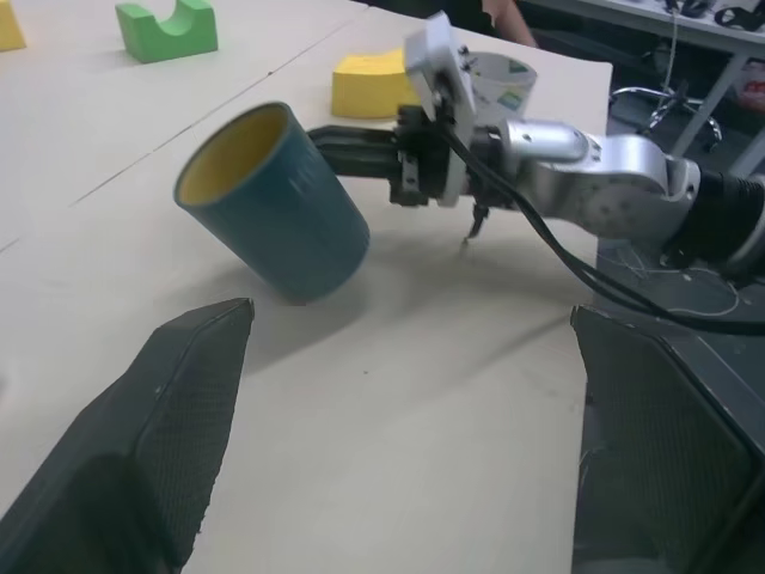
A scanner reads this picture one horizontal line at a time, beginning with the top line. Which of the yellow foam wedge or the mug does it reach first?
Answer: the yellow foam wedge
Which would a tape measure from the camera show a smaller reading for, the mug or the yellow foam wedge?
Answer: the mug
If a second camera were placed far out along the first camera's view direction, facing back at it, which object would it see as more distant, the yellow foam wedge or the mug?
Answer: the mug
